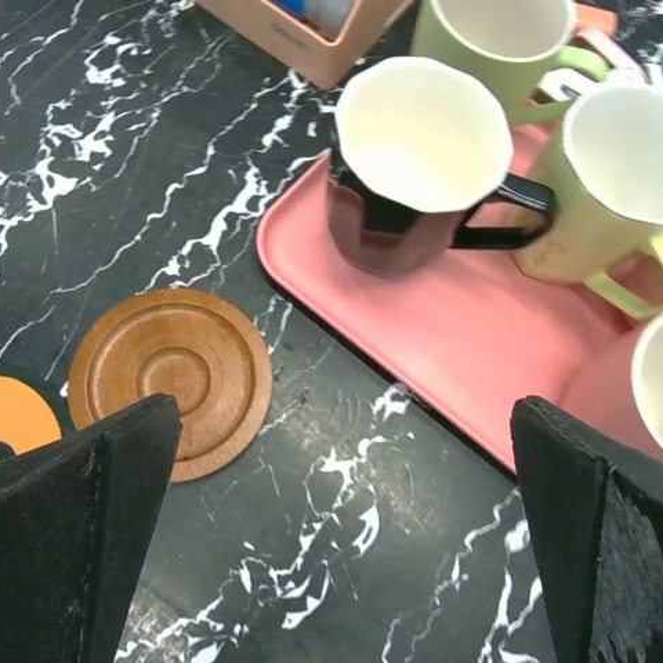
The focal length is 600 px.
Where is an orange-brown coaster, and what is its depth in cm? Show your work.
Position in the image: (174, 344)
Edge pixels: (90, 328), (260, 426)
Size in pixels = sqrt((260 - 90)^2 + (426 - 328)^2) = 196 px
Real size: about 10.9 cm
Distance from the camera = focal length * real size / size in pixels = 600 * 10.9 / 196 = 33.4 cm
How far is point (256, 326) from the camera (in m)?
0.357
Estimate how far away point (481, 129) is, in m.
0.285
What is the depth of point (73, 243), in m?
0.354
